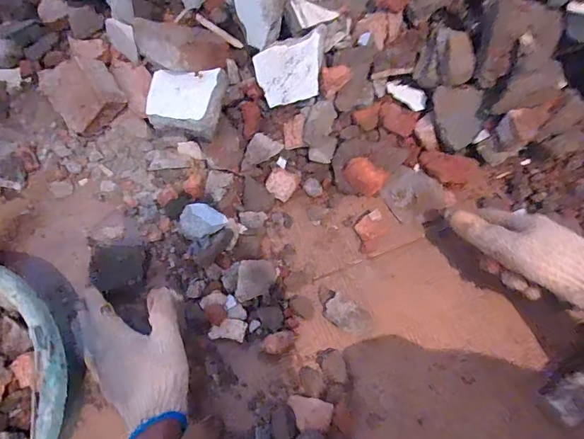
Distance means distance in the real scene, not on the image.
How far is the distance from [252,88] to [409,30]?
0.238 m

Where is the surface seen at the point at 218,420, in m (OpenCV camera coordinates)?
(-0.088, 0.241, 0.487)

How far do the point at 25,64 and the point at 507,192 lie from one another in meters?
0.766

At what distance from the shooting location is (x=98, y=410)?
1.604ft

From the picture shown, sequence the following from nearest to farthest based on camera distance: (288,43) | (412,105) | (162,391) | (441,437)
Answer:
1. (162,391)
2. (441,437)
3. (288,43)
4. (412,105)

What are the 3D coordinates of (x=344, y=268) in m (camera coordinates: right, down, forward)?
(0.074, 0.068, 0.566)

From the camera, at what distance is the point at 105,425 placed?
483mm

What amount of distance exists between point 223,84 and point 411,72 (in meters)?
0.272

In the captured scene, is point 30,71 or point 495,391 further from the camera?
point 30,71

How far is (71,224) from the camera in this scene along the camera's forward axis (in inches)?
22.80

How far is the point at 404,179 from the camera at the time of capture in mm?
602

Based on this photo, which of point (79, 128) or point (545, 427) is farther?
point (79, 128)

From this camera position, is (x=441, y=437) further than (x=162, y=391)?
Yes

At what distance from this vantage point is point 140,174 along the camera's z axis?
599 mm

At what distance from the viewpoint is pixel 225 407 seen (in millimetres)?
493

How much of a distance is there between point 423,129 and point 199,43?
339 mm

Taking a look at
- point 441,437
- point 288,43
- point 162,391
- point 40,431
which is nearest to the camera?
point 40,431

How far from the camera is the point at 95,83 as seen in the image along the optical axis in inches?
21.16

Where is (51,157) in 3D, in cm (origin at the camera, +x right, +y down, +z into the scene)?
(-35.3, -9.1, 59.6)

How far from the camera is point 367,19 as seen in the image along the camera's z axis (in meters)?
0.548

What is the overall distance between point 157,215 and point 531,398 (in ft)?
1.782

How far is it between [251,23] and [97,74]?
0.219 meters

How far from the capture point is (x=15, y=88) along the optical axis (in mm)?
638
